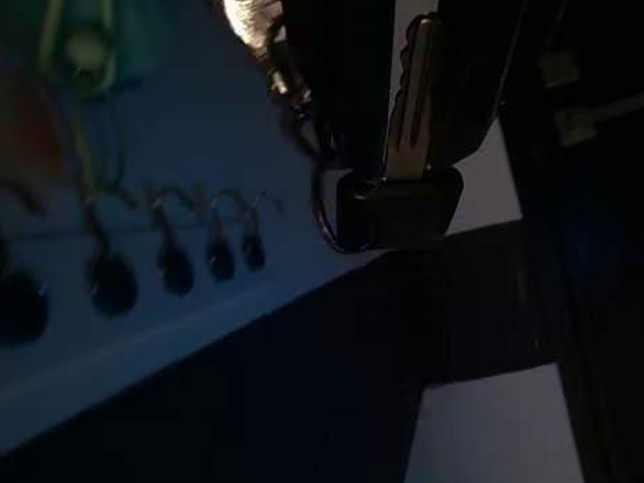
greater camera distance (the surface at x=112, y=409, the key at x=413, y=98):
the surface at x=112, y=409
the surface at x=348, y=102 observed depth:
8.2 cm
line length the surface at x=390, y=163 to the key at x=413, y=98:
1.6 cm
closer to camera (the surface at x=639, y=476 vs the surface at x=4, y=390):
the surface at x=4, y=390
